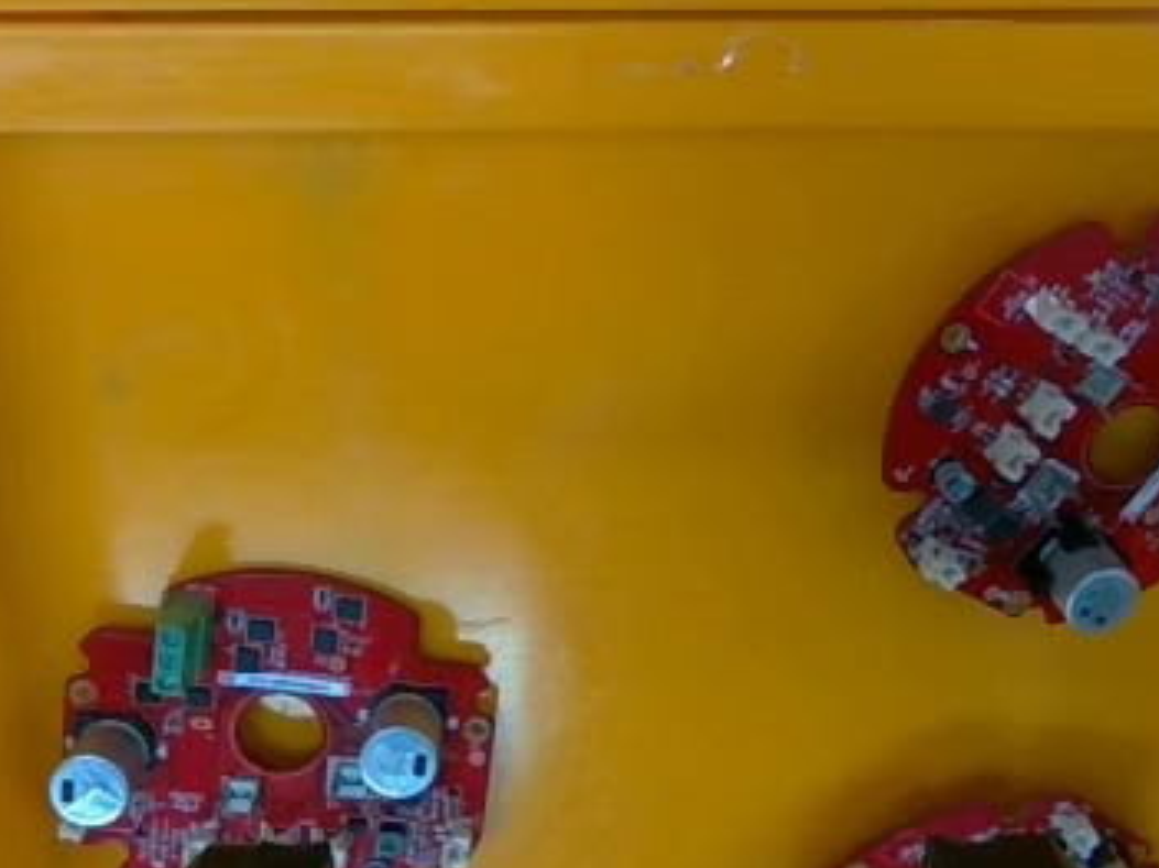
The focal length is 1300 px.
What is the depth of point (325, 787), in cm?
28.3
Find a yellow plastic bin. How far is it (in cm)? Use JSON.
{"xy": [572, 163], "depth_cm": 24.4}
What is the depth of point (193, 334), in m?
0.254
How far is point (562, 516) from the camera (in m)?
0.271
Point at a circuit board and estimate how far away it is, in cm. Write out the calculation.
Location: (338, 655)
Opposite edges: (65, 722), (488, 773)
Apparent span = sqrt((488 - 65)**2 + (773 - 722)**2) = 426 px
Physical span ~ 9.1 cm
Depth = focal length * physical span / apparent span = 1300 * 9.1 / 426 = 27.8 cm
